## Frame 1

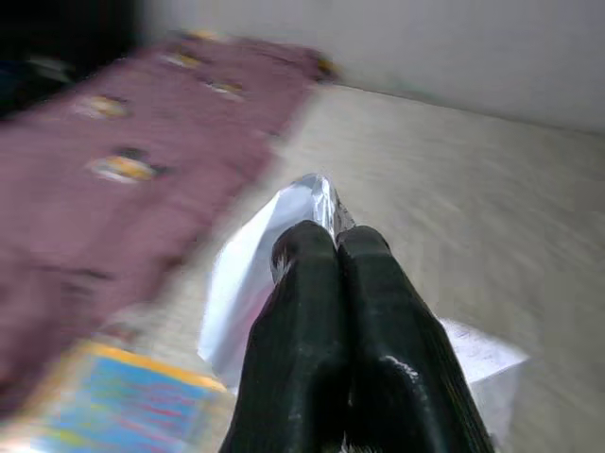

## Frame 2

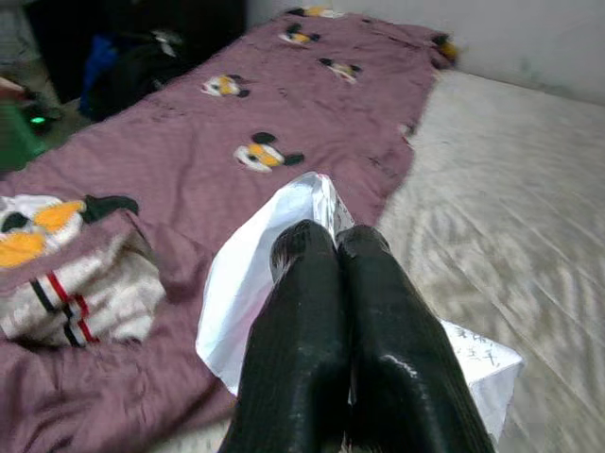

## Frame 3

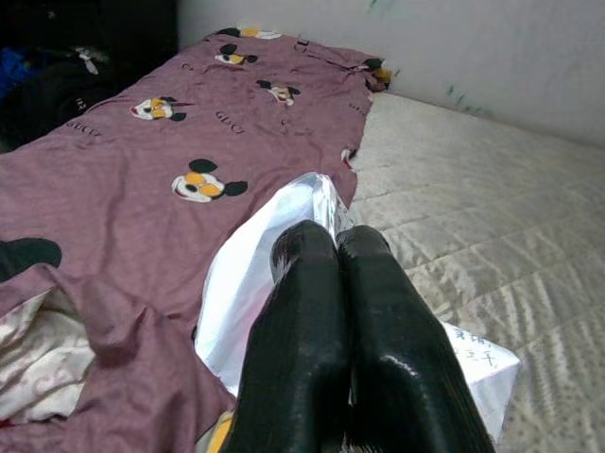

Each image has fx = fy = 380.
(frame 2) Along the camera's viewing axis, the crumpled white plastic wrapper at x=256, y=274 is 4.4 inches out.
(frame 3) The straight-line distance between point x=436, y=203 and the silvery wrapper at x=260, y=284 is 30.2 inches.
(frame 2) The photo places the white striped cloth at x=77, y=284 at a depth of 16.9 inches.
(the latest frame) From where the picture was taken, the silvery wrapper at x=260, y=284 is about 4.5 inches away.
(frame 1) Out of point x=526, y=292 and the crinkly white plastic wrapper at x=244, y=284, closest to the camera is the crinkly white plastic wrapper at x=244, y=284.
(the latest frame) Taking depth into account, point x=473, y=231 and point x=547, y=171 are 17.5 inches apart.
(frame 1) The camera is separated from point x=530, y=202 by 34.5 inches.
